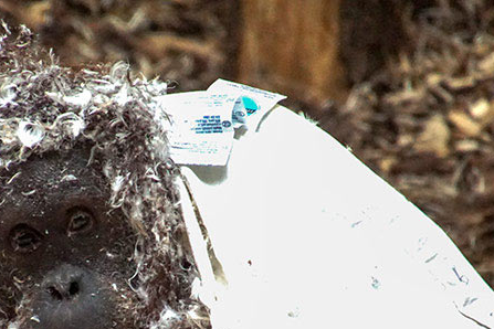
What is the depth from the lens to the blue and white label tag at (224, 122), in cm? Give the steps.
Edge pixels: (162, 98), (286, 97)
Real span parallel to the image plane ~ 11.3 cm
Span in the image = sqrt((286 - 162)**2 + (98 - 97)**2) = 124 px
Focal length ~ 6000 px
Distance = focal length * real span / span in the image = 6000 * 11.3 / 124 = 546.8 cm
